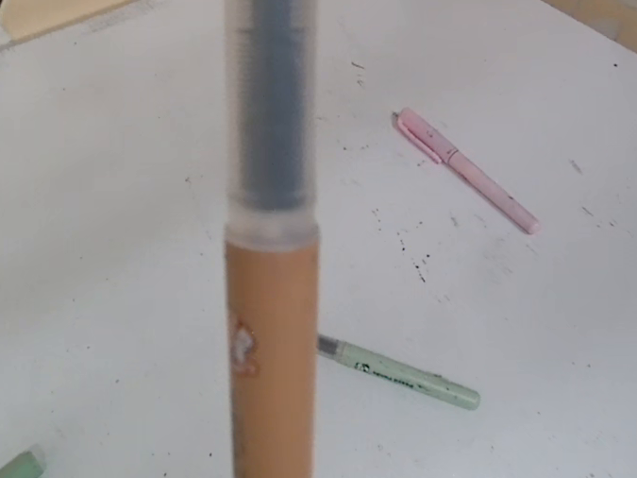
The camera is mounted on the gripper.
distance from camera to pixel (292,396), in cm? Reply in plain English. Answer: Along the camera's viewing axis, pixel (292,396) is 7.8 centimetres out.
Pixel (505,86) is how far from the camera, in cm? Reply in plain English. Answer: Pixel (505,86) is at a depth of 55.6 centimetres.
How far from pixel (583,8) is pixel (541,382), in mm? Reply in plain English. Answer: Pixel (583,8) lies at a distance from pixel (541,382) of about 471 millimetres.
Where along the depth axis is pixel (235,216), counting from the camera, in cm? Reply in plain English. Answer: Measured from the camera, pixel (235,216) is 7.2 centimetres away.
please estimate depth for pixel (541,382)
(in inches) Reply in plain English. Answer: The estimated depth of pixel (541,382) from the camera is 14.9 inches.
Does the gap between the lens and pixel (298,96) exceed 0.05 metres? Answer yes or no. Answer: yes
